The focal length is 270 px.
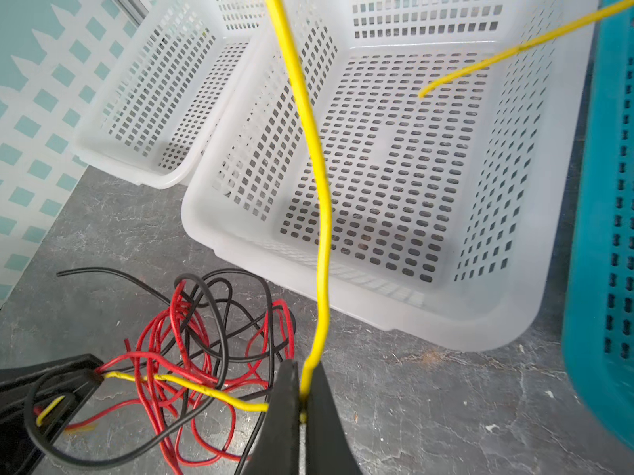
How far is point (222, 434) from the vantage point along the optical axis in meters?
0.269

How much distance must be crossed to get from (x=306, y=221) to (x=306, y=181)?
0.051 meters

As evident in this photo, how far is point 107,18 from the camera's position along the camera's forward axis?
538mm

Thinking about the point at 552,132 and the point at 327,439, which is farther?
the point at 552,132

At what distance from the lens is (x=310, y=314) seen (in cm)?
27.9

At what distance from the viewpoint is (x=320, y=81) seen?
352mm

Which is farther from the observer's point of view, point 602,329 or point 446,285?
point 446,285

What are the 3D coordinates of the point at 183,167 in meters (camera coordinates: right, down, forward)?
(-0.135, -0.066, 0.259)

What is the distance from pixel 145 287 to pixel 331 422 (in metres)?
0.375

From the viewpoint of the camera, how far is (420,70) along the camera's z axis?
12.81 inches

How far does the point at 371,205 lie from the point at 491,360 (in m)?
0.163

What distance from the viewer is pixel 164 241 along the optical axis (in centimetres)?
37.9

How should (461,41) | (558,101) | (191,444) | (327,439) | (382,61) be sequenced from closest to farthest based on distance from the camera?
1. (327,439)
2. (558,101)
3. (191,444)
4. (461,41)
5. (382,61)

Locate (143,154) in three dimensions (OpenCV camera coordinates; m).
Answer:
(-0.289, -0.129, 0.425)

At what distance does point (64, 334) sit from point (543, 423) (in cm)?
57.2

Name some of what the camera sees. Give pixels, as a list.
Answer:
- yellow cable (325,204)

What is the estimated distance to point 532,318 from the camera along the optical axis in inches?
5.39

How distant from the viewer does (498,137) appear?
24.4 cm
